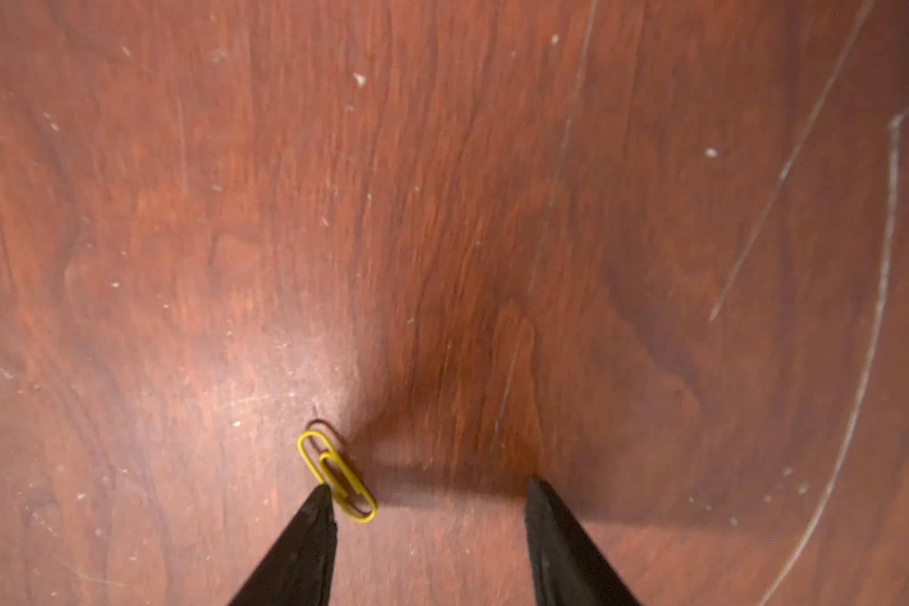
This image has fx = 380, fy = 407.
| range to the yellow paperclip from gripper tips | 2.9cm. |
